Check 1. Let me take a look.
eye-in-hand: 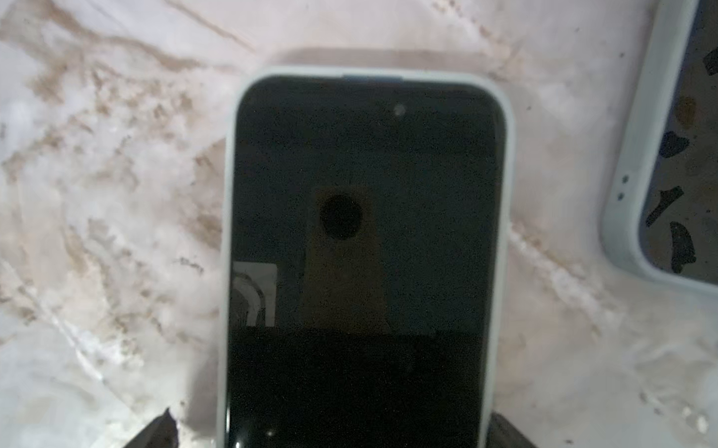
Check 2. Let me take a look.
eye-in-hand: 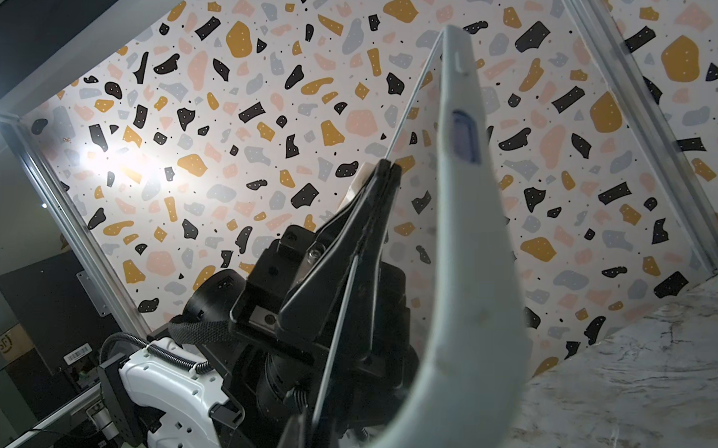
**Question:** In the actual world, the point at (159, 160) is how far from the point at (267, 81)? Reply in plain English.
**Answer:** A string stretched from the point at (159, 160) to the point at (267, 81) would measure 27.3 centimeters.

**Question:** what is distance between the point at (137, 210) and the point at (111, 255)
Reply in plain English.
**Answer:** The vector from the point at (137, 210) to the point at (111, 255) has a length of 10.6 centimeters.

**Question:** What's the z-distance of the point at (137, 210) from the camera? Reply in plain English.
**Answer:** The distance between the camera and the point at (137, 210) comes out to 66.9 centimeters.

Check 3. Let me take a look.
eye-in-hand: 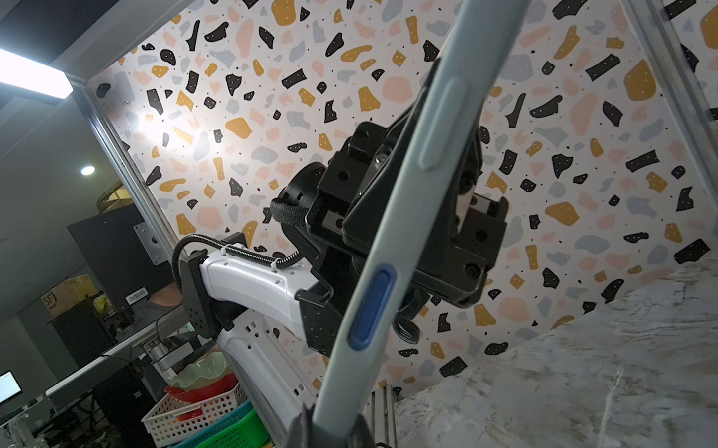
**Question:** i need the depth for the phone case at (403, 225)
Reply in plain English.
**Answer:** By my estimate, the phone case at (403, 225) is 7.3 centimeters from the camera.

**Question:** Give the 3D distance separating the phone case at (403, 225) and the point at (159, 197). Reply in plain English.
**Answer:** From the phone case at (403, 225) to the point at (159, 197) it is 83.9 centimeters.

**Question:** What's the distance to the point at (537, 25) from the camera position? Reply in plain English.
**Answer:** The camera is separated from the point at (537, 25) by 70.2 centimeters.

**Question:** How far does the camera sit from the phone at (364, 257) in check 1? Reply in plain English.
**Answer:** The camera depth at the phone at (364, 257) in check 1 is 9.1 centimeters.

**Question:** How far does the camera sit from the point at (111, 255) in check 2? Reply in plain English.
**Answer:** From where the picture was taken, the point at (111, 255) in check 2 is about 66.3 centimeters away.

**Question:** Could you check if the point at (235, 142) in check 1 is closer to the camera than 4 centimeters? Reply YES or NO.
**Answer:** NO

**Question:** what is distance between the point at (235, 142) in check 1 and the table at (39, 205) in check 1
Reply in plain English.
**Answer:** The distance separating the point at (235, 142) in check 1 and the table at (39, 205) in check 1 is roughly 6.4 centimeters.

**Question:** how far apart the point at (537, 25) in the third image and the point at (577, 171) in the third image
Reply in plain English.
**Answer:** Measured point to point, the point at (537, 25) in the third image and the point at (577, 171) in the third image are 27.8 centimeters apart.

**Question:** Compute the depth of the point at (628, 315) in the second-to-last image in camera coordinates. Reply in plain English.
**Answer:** From the lens, the point at (628, 315) in the second-to-last image is about 67.7 centimeters away.

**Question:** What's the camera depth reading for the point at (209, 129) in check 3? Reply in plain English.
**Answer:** The range from the camera to the point at (209, 129) in check 3 is 75.1 centimeters.

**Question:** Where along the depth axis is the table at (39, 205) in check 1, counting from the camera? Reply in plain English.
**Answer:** Measured from the camera, the table at (39, 205) in check 1 is 9.2 centimeters away.

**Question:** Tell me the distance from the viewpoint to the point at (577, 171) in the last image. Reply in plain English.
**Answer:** The distance between the lens and the point at (577, 171) in the last image is 71.6 centimeters.

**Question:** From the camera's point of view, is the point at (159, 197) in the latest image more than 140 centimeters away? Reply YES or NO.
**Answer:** NO

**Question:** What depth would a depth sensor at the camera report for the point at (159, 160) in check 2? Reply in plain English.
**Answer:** From the lens, the point at (159, 160) in check 2 is about 67.3 centimeters away.

